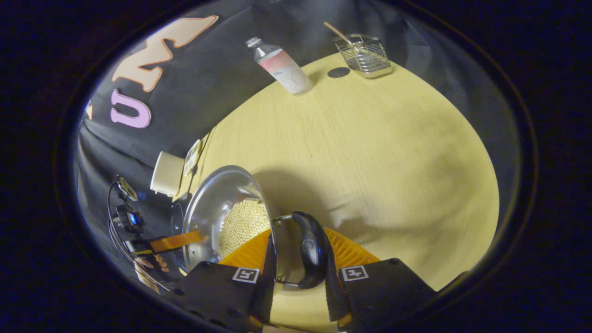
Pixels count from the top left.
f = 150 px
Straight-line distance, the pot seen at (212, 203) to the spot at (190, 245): 129 mm.
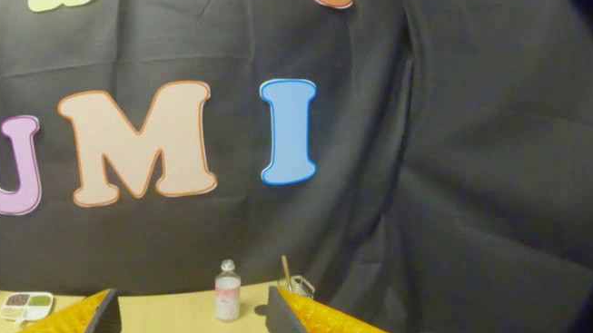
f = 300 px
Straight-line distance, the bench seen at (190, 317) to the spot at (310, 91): 739 mm.
